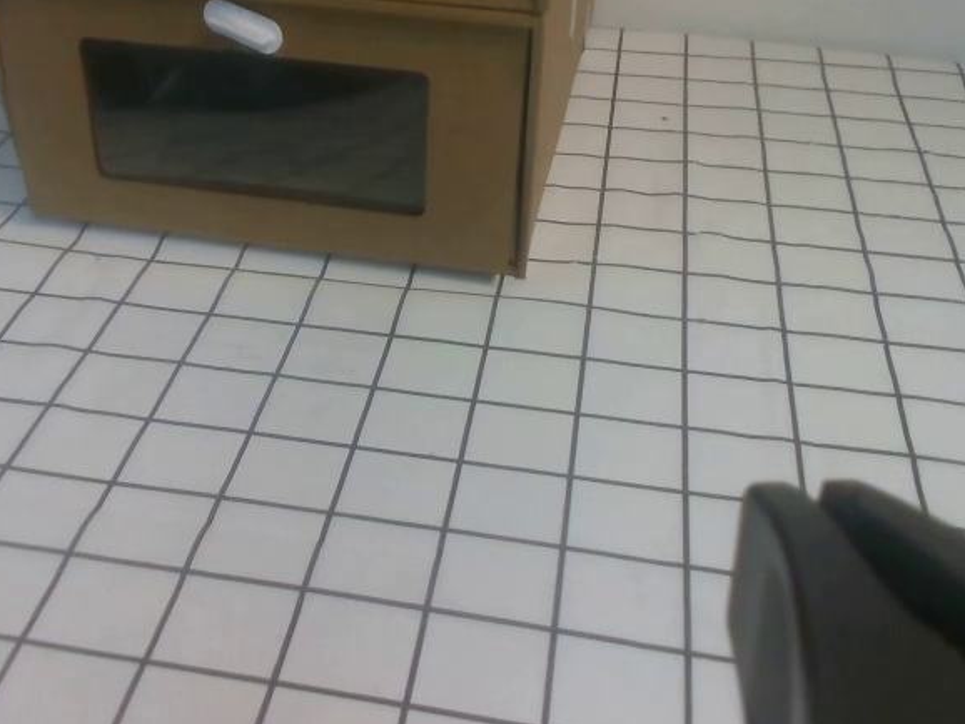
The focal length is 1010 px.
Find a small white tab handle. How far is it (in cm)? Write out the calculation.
Location: (252, 30)
Edges: (204, 9), (280, 42)
Apparent size = sqrt((280 - 204)^2 + (42 - 9)^2) = 83 px
Physical size ≈ 3.8 cm
Distance from the camera = focal length * physical size / apparent size = 1010 * 3.8 / 83 = 46.2 cm
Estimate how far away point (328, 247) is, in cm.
54.9
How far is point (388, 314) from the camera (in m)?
0.515
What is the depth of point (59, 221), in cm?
58.3
